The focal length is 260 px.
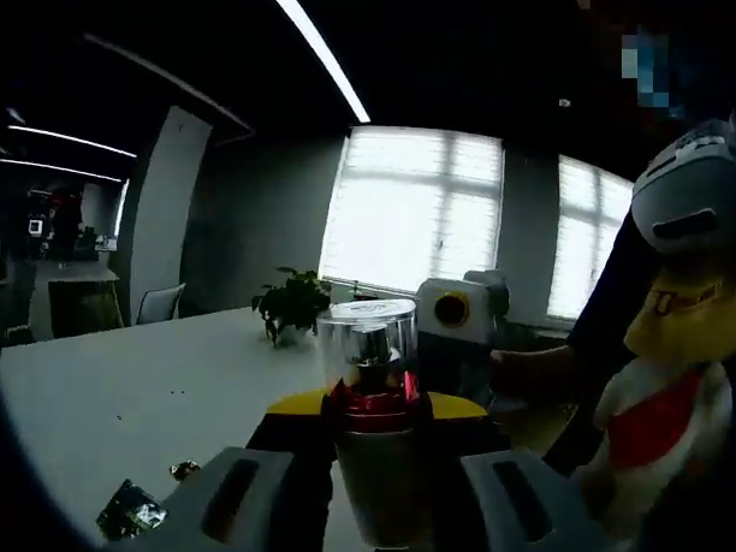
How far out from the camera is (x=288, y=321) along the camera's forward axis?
101.3 cm

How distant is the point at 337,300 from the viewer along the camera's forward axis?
2.667 m

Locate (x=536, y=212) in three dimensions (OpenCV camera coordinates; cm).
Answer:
(172.7, -66.3, 214.1)

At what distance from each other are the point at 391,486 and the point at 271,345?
1075mm

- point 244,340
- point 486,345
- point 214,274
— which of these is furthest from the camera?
point 214,274

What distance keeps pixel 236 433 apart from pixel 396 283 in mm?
2236

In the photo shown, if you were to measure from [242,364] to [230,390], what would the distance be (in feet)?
0.612

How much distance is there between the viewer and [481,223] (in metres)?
2.359

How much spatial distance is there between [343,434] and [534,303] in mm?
2662

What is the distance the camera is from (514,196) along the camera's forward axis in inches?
86.79

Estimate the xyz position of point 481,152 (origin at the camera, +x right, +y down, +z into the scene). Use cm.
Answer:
(122.1, -135.3, 233.5)

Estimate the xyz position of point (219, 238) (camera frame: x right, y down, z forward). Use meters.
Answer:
(-2.046, -0.514, 3.055)

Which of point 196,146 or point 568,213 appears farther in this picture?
point 196,146

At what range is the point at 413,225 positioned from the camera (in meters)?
2.537

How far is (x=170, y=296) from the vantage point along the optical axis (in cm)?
109.4

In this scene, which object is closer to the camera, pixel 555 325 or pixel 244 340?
pixel 244 340

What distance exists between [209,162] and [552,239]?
15.637 feet

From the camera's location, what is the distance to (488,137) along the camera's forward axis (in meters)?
2.284

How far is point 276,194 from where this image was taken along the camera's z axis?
287.4cm

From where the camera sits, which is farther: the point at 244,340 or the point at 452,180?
the point at 452,180

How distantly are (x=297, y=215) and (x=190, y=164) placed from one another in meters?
1.553

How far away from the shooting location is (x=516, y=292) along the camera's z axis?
86.51 inches

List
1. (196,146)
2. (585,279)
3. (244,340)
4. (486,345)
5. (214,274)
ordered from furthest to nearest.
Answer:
1. (214,274)
2. (196,146)
3. (585,279)
4. (244,340)
5. (486,345)
